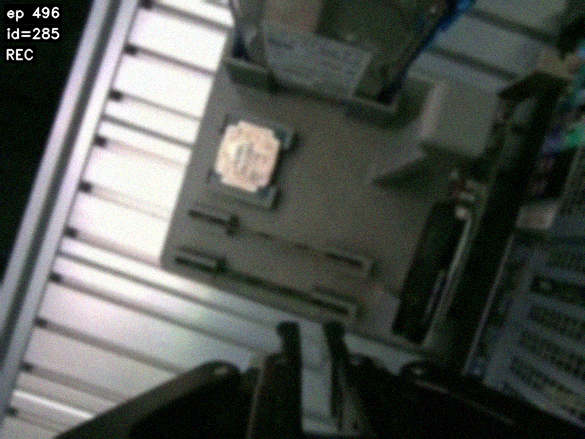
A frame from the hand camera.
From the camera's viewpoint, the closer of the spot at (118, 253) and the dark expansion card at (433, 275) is the dark expansion card at (433, 275).
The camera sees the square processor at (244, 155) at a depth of 27.5 cm.
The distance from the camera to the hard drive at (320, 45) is 19.8 cm.
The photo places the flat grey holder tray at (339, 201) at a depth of 28.8 cm.
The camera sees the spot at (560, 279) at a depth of 24.2 cm.
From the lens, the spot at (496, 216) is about 29.0 cm away.
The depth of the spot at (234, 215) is 29.0 cm.
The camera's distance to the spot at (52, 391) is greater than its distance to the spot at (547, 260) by 4.0 cm.
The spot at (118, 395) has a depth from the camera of 30.0 cm.
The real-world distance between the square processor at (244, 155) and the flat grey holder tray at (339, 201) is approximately 8.3 cm.
